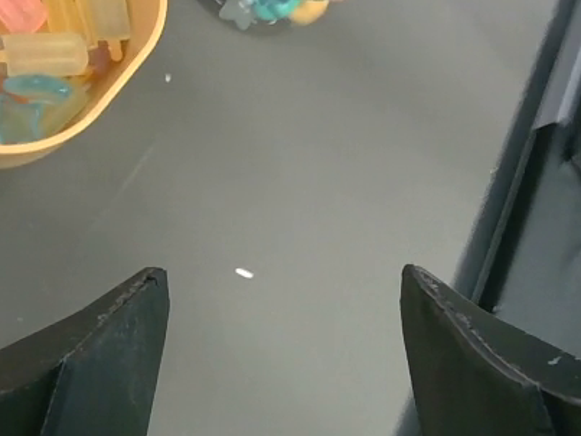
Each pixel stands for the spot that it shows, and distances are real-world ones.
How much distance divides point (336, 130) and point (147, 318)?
181 mm

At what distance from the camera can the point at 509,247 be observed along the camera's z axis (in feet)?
1.177

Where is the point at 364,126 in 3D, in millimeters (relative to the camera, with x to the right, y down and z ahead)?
(39, -48, 297)

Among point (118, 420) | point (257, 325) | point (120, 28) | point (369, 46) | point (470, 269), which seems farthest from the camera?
point (470, 269)

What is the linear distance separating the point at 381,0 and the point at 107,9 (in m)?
0.167

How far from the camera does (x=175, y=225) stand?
23.3 centimetres

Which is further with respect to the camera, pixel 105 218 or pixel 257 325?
pixel 257 325

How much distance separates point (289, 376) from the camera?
258 millimetres

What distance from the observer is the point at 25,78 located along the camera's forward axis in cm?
18.3

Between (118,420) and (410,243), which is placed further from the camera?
(410,243)

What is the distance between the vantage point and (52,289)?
0.669ft

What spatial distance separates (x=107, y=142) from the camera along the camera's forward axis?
0.721ft

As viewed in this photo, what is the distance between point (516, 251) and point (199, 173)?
220 millimetres

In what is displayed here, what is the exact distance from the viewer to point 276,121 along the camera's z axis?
26.6 cm

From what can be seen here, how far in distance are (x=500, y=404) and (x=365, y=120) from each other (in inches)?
9.10

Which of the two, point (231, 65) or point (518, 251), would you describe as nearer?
point (231, 65)

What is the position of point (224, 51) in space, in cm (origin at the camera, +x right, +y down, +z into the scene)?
(-3.0, -7.5, 25.3)

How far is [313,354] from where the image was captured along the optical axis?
0.267 meters

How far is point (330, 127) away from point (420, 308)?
16.9 centimetres

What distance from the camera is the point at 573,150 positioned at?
393 mm

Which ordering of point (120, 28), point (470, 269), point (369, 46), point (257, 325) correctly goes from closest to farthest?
point (120, 28), point (257, 325), point (369, 46), point (470, 269)

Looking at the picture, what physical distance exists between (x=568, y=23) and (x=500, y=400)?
42.6 centimetres

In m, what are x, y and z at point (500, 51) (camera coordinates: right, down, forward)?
(0.139, -0.110, 0.373)
